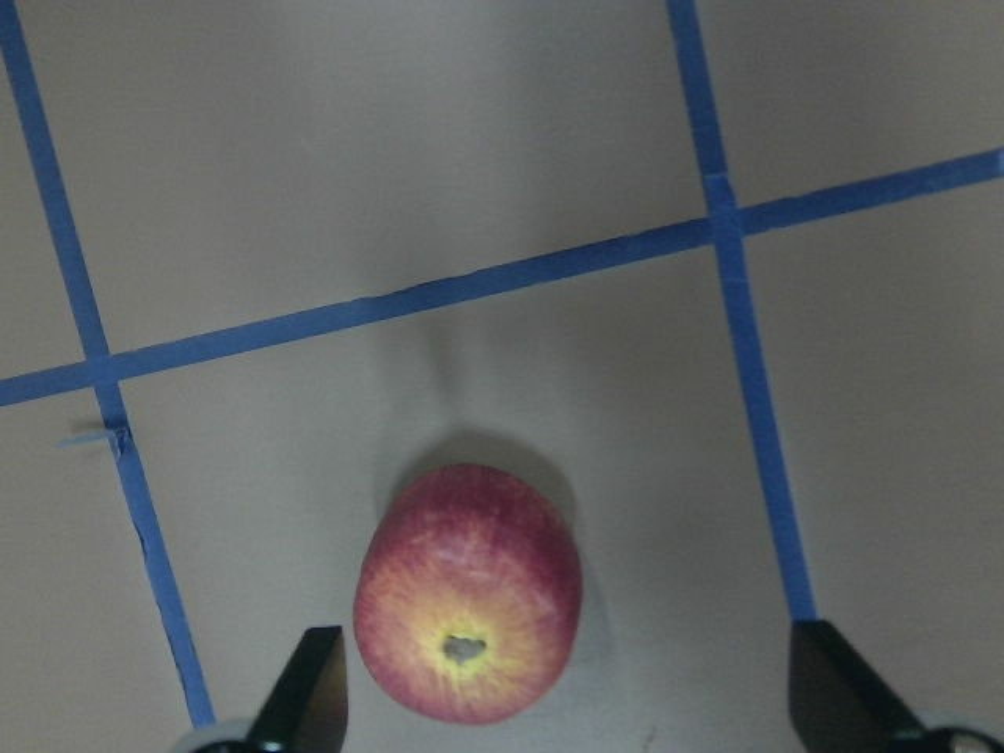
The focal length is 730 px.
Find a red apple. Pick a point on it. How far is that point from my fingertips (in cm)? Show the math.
Where the fingertips would meet: at (562, 640), depth ≈ 16.0 cm
Red apple: at (468, 595), depth ≈ 21.3 cm
Forward = object depth - fingertip depth = 21.3 - 16.0 = 5.3 cm
Right of the fingertips ≈ -2.4 cm
Down from the fingertips ≈ 0.6 cm
Distance = √(forward² + right² + down²) = √(5.3² + (-2.4)² + 0.6²) = 5.8 cm
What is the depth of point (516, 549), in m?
0.216
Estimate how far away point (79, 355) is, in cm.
26.9
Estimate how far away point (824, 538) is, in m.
0.267
